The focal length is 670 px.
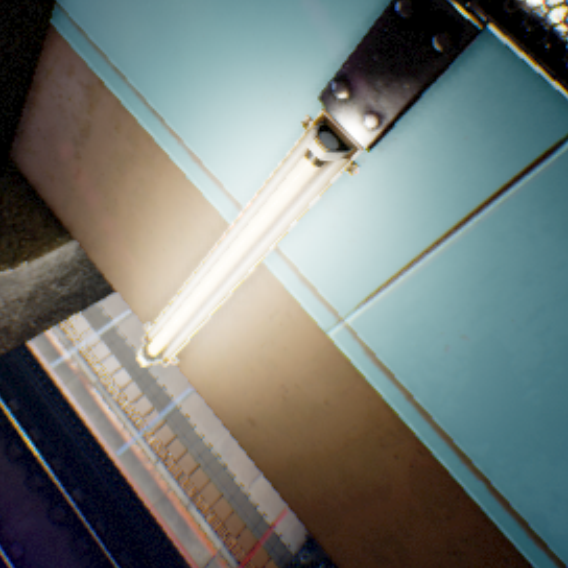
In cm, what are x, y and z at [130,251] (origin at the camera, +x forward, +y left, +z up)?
(354, 83, 19)

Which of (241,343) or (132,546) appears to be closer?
(241,343)

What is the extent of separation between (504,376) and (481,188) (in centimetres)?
69

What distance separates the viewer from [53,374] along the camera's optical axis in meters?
19.2

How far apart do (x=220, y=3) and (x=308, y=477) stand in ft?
7.59

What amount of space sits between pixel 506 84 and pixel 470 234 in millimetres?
524

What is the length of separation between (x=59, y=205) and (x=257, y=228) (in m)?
1.64

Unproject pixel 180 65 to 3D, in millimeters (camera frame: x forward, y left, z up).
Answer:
(2612, 428, 905)

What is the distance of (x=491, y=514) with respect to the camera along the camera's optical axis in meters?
2.90

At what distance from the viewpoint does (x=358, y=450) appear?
3.21 metres

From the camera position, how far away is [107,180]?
11.0 ft

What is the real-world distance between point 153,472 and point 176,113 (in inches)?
709

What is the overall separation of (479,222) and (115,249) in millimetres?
2082

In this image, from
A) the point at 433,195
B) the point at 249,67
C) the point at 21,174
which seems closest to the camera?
the point at 433,195

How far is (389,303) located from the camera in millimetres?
2619

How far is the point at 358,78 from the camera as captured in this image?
2.15 meters

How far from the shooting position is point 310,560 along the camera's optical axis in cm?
1902

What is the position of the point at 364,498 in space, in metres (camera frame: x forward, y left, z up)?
(3.35, -0.34, -0.92)

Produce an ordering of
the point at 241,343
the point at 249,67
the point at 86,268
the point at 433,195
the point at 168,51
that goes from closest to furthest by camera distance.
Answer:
1. the point at 433,195
2. the point at 249,67
3. the point at 168,51
4. the point at 241,343
5. the point at 86,268

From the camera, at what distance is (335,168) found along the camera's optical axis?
7.86ft

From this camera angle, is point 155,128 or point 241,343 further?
point 241,343

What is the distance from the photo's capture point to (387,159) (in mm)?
2291

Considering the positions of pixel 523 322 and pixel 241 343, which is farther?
pixel 241 343
